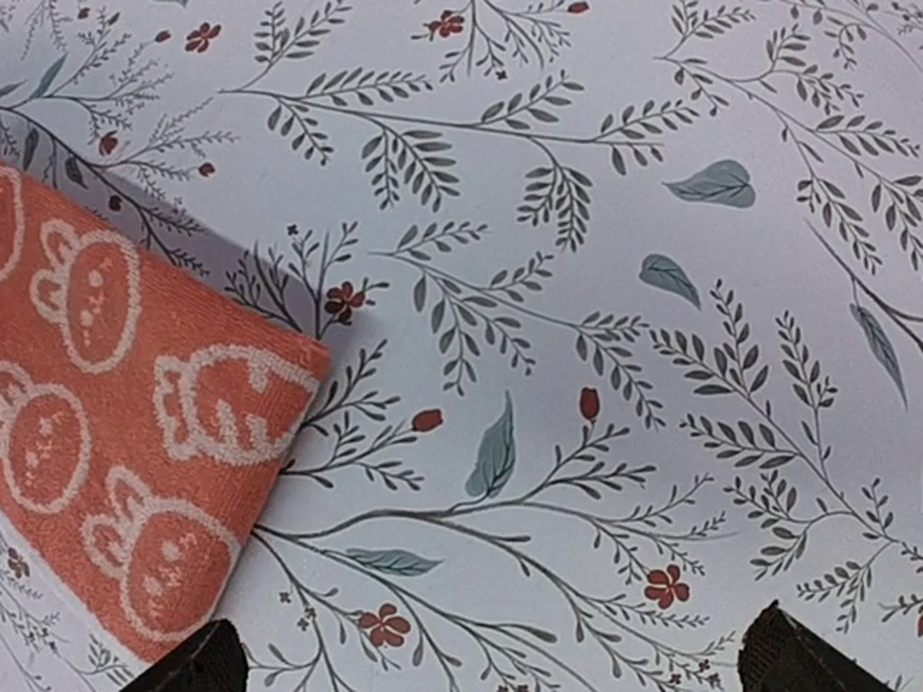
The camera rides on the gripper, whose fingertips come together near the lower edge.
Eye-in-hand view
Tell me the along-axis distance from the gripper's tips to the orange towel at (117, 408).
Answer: 8.7cm
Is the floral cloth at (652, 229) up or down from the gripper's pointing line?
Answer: up
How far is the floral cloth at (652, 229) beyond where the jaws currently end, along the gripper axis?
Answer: 12.4cm
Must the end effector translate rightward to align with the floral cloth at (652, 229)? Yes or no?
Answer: yes
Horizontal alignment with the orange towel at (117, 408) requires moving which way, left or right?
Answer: left
